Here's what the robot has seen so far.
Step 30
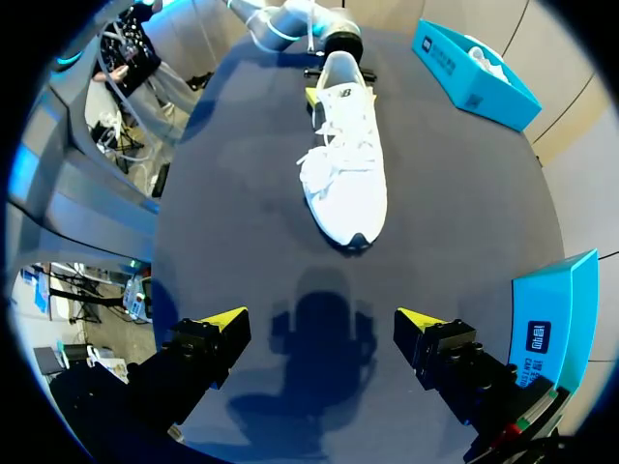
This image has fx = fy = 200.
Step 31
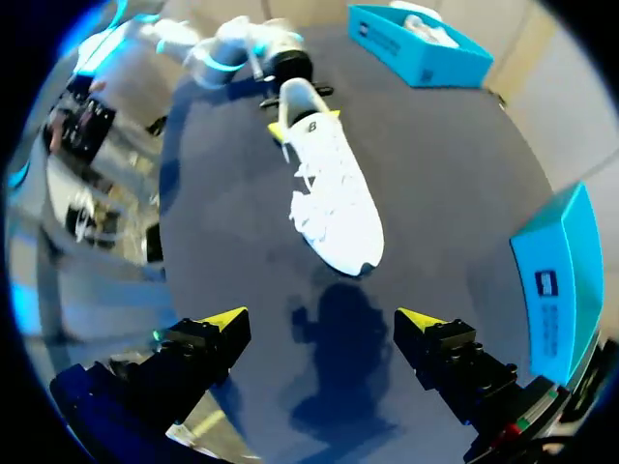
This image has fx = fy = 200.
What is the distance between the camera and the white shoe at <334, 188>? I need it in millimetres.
232mm
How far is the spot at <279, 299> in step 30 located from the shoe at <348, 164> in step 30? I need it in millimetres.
186mm
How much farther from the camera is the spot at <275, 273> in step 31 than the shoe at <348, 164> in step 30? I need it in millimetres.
81mm
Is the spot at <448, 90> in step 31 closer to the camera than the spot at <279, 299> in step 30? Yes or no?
No
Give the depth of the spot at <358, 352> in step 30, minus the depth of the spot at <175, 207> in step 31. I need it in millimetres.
-101mm
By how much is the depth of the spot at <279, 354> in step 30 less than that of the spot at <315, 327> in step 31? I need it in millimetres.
42mm
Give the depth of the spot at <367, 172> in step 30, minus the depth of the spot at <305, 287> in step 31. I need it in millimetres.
-71mm
